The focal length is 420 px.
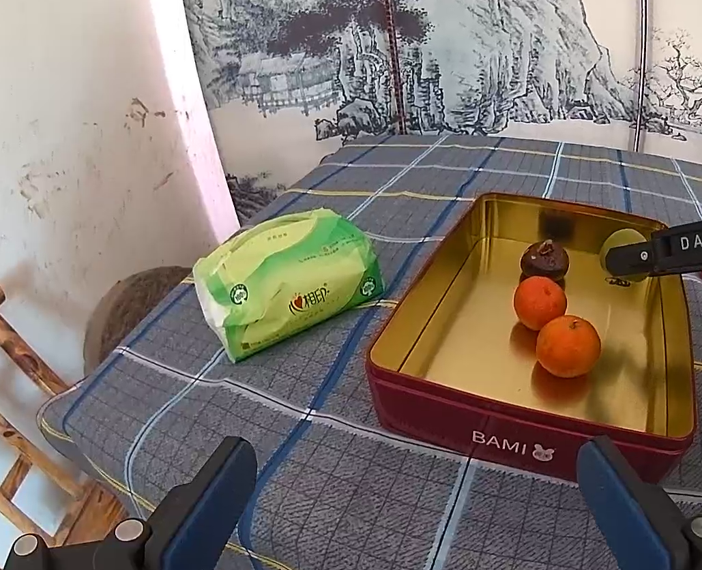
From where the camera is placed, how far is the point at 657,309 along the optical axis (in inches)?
10.49

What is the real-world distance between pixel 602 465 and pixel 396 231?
369mm

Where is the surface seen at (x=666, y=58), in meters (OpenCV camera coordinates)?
(0.579, -0.466, 0.554)

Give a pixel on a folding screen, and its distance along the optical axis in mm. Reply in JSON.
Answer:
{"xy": [420, 16], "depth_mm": 696}

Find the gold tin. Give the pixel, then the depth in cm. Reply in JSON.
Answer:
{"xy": [420, 352], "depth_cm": 28.2}

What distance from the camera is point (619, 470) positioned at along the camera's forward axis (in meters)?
0.076

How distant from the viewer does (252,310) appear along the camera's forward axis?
297mm

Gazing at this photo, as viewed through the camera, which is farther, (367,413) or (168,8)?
(168,8)

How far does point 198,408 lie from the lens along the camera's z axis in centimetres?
27.3

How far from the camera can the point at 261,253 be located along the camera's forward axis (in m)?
0.311

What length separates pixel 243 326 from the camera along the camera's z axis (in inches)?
11.70

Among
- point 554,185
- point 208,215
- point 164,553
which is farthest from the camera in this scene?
point 208,215

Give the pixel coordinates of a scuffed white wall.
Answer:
(31, 85)

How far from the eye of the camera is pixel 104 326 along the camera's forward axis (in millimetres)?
800

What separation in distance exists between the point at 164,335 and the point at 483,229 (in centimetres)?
31.2

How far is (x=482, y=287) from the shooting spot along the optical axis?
0.334 m

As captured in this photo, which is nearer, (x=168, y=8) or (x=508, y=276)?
(x=508, y=276)

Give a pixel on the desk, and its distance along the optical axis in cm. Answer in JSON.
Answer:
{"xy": [351, 515], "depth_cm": 19.2}

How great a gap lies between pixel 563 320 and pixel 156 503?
11.29 inches

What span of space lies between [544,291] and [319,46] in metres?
0.767

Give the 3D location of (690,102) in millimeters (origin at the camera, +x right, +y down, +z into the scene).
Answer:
(644, -391, 572)
